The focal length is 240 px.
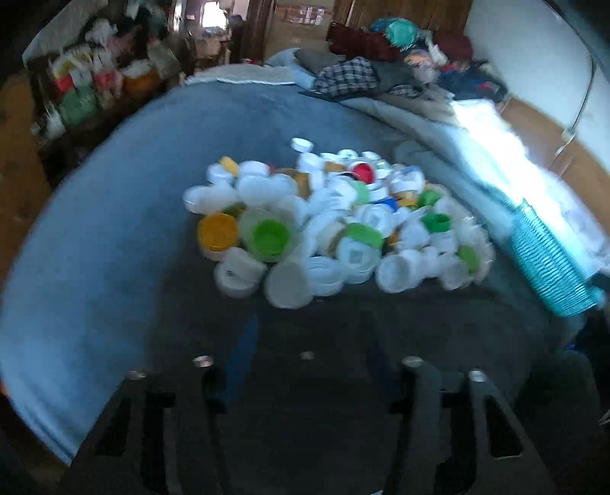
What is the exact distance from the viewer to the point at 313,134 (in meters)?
0.395

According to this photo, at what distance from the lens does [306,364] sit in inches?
5.57

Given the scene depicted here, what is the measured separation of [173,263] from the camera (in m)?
0.167

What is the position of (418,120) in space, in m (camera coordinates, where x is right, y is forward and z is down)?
(0.376, 0.612, -0.456)

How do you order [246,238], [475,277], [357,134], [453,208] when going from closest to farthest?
[246,238]
[475,277]
[453,208]
[357,134]

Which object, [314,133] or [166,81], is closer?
[314,133]

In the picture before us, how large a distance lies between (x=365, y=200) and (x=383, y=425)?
198 millimetres

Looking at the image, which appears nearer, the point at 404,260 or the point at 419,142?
the point at 404,260

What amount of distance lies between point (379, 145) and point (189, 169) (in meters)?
0.389

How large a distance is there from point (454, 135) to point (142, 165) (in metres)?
0.876

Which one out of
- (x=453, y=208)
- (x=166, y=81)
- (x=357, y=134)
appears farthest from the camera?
(x=166, y=81)

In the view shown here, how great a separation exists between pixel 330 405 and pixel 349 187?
0.179 m

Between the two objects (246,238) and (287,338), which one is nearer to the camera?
(287,338)

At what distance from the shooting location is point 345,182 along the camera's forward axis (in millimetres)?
207

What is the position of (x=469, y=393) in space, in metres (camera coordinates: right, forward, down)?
(0.057, 0.056, 0.047)

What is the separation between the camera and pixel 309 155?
0.900 feet

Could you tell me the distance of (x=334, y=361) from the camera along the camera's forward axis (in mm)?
146

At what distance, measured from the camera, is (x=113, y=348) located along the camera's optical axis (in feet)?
0.368

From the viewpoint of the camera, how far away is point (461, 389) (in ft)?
0.202

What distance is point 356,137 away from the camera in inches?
17.50

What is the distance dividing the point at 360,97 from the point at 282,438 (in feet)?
2.840

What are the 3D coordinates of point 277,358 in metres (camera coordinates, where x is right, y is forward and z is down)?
(-0.018, 0.140, 0.064)

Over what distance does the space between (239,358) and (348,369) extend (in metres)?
0.072
